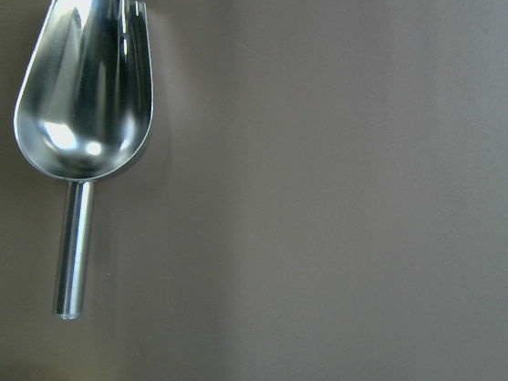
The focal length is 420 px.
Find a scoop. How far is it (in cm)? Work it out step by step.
Location: (84, 104)
Opposite edges: (14, 131), (125, 166)
Apparent size = √((125 - 14)² + (166 - 131)²) = 116 px
True size ≈ 7.8 cm
Depth = focal length · true size / apparent size = 420 · 7.8 / 116 = 28.2 cm
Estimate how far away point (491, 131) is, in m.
0.327
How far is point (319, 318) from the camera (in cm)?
33.9
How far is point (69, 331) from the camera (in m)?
0.344
